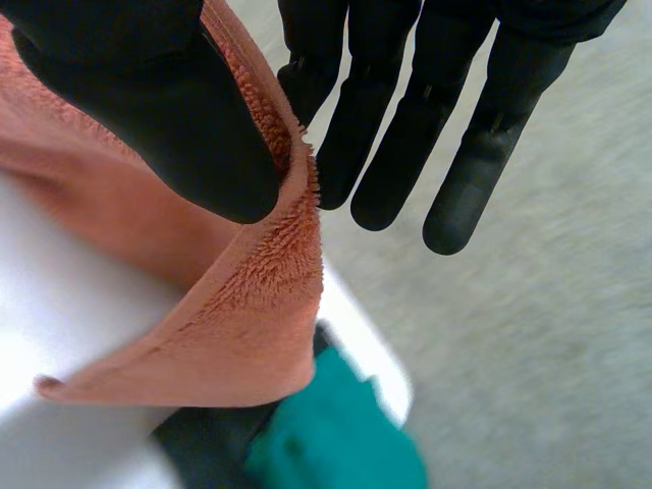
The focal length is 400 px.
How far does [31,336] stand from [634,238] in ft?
2.37

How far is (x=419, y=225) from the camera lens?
673 millimetres

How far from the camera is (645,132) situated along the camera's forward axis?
0.53 m

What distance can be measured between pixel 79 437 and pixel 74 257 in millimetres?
161

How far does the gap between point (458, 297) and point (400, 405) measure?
0.680ft

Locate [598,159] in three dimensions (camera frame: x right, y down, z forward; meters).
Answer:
(0.386, -0.114, 0.556)

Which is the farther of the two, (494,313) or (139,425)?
(494,313)

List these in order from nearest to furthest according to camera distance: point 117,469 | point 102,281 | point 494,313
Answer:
point 117,469 → point 102,281 → point 494,313

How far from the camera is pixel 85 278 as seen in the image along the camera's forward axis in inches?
14.70

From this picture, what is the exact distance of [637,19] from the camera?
50.4 centimetres

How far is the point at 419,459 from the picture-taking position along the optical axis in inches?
18.04

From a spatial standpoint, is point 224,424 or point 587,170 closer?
point 224,424

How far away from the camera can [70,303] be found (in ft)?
1.16

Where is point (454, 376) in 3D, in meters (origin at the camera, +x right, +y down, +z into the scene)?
(0.237, 0.243, 0.718)

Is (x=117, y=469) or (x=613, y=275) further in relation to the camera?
(x=613, y=275)

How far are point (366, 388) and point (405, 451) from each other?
0.08 meters

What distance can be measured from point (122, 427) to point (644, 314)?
2.248 feet

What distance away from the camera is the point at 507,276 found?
641 mm

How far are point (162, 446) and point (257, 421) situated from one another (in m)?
0.08

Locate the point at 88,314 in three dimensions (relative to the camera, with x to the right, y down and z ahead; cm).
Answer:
(-21.1, 6.6, 35.8)

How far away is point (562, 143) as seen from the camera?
0.57 metres

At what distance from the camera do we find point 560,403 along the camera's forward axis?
658 mm

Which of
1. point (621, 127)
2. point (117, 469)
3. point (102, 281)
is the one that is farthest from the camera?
point (621, 127)
